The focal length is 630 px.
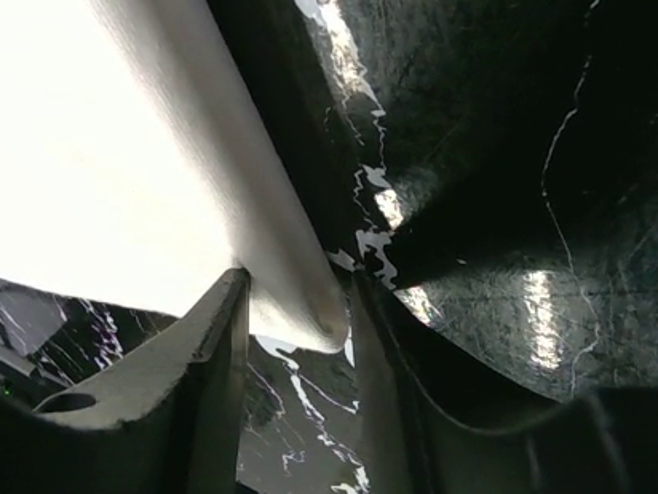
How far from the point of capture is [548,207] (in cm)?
10.5

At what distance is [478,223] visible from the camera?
11.7cm

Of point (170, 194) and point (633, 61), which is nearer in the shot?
point (633, 61)

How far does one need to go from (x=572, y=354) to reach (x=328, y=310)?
5.3cm

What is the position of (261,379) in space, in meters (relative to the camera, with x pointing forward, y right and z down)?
(0.237, -0.025, 0.049)

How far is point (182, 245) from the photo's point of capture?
0.151m

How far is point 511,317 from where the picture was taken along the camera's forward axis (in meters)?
0.131

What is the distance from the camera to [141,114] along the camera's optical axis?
119 mm

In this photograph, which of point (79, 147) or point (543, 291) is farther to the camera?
point (79, 147)

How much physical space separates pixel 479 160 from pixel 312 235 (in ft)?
0.158

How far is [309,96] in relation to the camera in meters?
0.116

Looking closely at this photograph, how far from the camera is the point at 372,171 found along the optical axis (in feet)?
0.399

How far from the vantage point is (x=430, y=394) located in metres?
0.078

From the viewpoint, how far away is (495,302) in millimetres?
130

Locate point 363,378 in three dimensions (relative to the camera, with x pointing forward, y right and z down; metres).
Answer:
(0.124, 0.007, 0.025)

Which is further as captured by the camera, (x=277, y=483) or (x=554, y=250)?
(x=277, y=483)

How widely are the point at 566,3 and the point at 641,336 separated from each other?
0.211 ft

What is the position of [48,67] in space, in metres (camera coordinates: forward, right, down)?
(0.127, -0.059, -0.038)

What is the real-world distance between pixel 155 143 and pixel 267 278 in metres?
0.038

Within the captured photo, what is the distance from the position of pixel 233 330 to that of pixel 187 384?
0.112ft

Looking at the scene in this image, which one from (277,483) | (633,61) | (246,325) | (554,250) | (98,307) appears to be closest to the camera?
(633,61)

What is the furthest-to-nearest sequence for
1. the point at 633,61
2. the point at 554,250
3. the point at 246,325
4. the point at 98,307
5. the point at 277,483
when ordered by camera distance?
1. the point at 277,483
2. the point at 98,307
3. the point at 246,325
4. the point at 554,250
5. the point at 633,61

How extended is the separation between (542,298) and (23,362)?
0.518m
